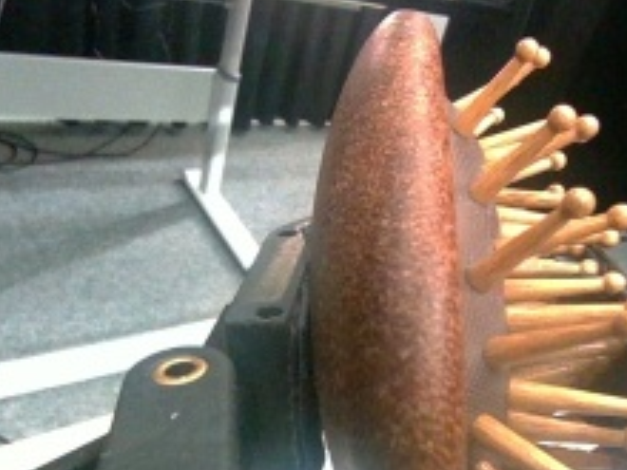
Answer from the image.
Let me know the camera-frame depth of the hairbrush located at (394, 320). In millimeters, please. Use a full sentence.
The range from the camera to the hairbrush located at (394, 320) is 68 mm.
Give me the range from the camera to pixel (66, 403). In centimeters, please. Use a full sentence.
From where the picture was taken, pixel (66, 403) is about 121.0 cm away.
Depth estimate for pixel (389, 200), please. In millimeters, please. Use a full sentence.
From the lens, pixel (389, 200) is about 73 mm away.
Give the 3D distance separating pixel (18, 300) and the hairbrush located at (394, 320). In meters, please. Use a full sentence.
The straight-line distance between pixel (18, 300) and the hairbrush located at (394, 320) is 1.476 m.
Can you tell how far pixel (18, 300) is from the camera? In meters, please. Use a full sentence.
Along the camera's viewing axis, pixel (18, 300) is 1.397 m out.
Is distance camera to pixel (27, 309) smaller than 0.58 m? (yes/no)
no
